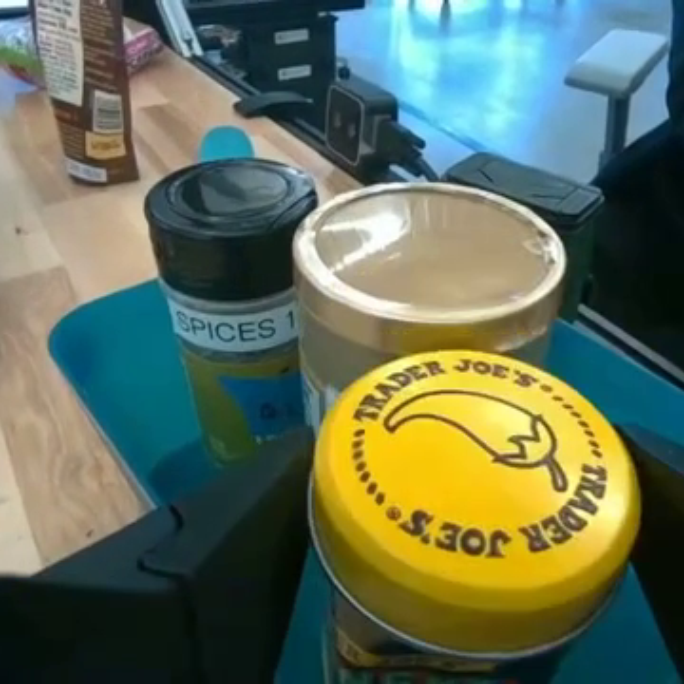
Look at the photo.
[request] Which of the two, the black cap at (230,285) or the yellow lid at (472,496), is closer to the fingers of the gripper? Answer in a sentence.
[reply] Of the black cap at (230,285) and the yellow lid at (472,496), the one with less distance to the fingertips is the yellow lid.
